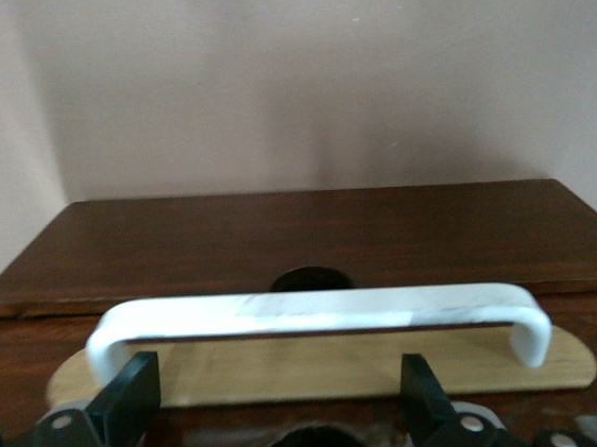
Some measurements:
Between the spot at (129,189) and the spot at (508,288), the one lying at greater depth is the spot at (129,189).
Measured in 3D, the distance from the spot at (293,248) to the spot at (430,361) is 9.5 cm.
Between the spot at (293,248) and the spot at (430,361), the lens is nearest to the spot at (430,361).
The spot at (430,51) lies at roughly 23.9 cm from the camera.
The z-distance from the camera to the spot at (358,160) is 27.7 cm.
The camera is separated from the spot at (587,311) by 17.3 cm.
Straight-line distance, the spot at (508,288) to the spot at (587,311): 6.1 cm.
